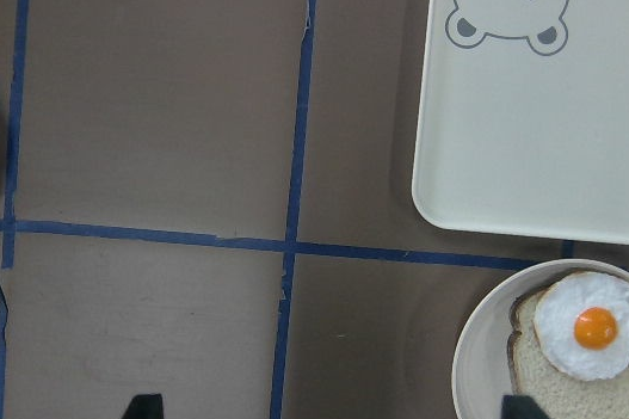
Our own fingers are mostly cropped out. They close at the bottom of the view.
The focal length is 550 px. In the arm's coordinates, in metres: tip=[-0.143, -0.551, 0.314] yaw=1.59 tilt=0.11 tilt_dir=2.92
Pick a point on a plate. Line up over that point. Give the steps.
Plate: pixel (479, 369)
Spot straight below the gripper: (293, 276)
Gap right in the image ≈ 0.157 m
Gap up in the image ≈ -0.084 m
Image right, in the arm's axes = (cos(yaw), sin(yaw)) = (cos(1.59), sin(1.59)) = (-0.019, 1.000)
Image up, in the arm's axes = (-sin(yaw), cos(yaw)) = (-1.000, -0.019)
Move = gap right * image right + gap up * image up = 0.157 * (-0.019, 1.000) + (-0.084) * (-1.000, -0.019) = (0.081, 0.159) m
Goal = tip + move = (-0.143, -0.551) + (0.081, 0.159) = (-0.062, -0.392) m
Length of the move = sqrt(0.081^2 + 0.159^2) = 0.178 m
Lined up before the move (within 0.02 m)? 0.178 >= 0.02, so no
